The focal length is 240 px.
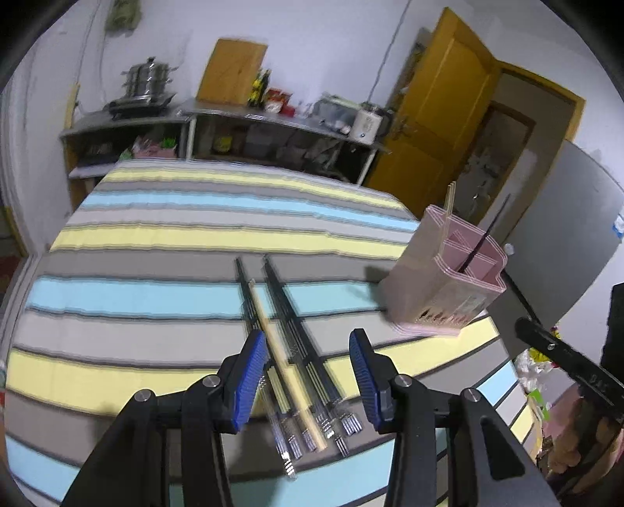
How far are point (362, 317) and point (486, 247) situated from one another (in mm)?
237

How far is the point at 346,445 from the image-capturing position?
0.579 feet

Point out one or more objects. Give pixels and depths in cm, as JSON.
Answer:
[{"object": "black chopsticks", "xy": [300, 343], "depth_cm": 24.3}]

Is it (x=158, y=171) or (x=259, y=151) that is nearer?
(x=158, y=171)

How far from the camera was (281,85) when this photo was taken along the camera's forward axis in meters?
1.17

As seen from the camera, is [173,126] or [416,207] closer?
[173,126]

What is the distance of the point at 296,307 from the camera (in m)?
0.28

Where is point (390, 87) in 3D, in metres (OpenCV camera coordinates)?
(0.616, -1.395, 1.322)

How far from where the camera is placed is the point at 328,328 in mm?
267

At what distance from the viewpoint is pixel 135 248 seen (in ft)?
0.82

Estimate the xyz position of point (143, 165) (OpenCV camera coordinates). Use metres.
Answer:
(-0.367, -0.237, 0.398)

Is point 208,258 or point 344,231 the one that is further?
point 344,231

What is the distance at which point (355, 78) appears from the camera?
123.2 centimetres

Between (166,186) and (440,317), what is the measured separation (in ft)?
1.65

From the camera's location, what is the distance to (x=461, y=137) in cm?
140.1

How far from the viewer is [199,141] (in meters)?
1.15

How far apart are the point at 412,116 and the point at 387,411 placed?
5.485 ft

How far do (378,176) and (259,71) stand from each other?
3.475 ft
